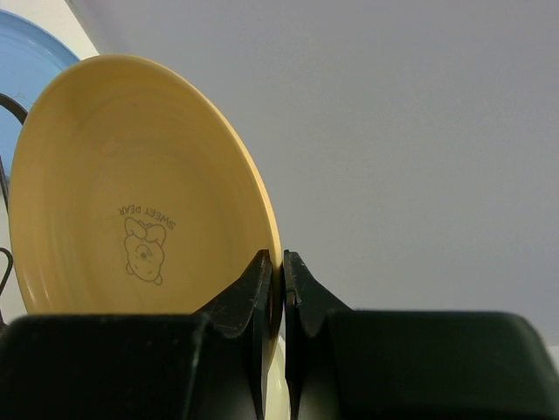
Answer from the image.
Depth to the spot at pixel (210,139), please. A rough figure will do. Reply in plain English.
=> From where the picture was taken, the spot at pixel (210,139) is about 0.15m away.
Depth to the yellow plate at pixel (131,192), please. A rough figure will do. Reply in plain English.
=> From where the picture was taken, the yellow plate at pixel (131,192) is about 0.19m away.
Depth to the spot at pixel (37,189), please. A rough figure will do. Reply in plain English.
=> From where the picture was taken, the spot at pixel (37,189) is about 0.20m away.
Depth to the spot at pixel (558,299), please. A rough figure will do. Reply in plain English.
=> From where the picture was taken, the spot at pixel (558,299) is about 0.66m away.
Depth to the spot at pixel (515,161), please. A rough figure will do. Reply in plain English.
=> From where the picture was taken, the spot at pixel (515,161) is about 0.52m away.
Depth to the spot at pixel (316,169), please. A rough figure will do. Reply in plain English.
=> From where the picture was taken, the spot at pixel (316,169) is about 0.59m away.
